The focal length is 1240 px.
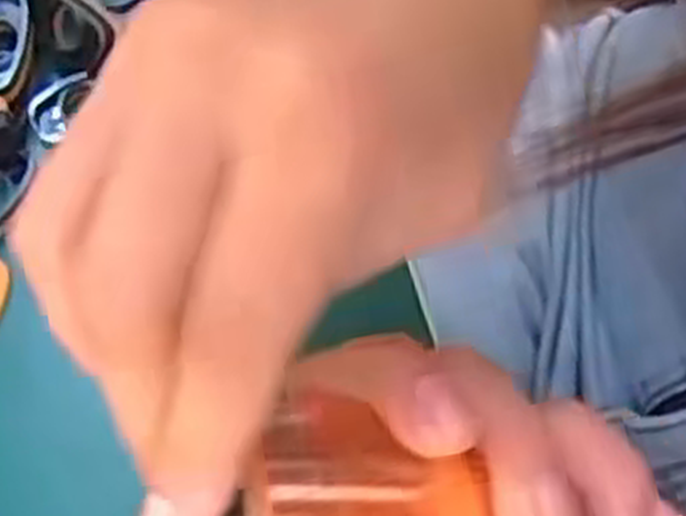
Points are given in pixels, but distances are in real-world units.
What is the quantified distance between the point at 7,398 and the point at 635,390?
0.216 metres

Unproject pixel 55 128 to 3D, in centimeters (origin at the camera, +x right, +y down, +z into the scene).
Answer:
(-8.6, -3.8, 36.6)

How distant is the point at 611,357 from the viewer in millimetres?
449

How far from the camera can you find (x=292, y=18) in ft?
0.649

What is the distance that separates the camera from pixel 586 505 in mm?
240

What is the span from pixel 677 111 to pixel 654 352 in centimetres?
18.4

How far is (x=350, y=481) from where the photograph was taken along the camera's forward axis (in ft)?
0.781

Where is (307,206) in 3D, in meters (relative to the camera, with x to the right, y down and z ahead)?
(-0.006, -0.008, 0.194)

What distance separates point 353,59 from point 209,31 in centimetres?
2.3

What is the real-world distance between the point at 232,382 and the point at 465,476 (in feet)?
0.193

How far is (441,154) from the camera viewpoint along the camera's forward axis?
212 millimetres

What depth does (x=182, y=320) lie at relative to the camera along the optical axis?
0.666ft

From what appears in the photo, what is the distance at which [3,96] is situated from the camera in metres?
0.346

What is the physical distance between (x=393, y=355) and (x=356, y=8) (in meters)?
0.071

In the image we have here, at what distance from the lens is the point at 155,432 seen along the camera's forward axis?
0.210 meters

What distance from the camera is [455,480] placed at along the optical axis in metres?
0.237

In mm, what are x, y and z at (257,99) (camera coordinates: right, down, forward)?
(-13, -24, 192)
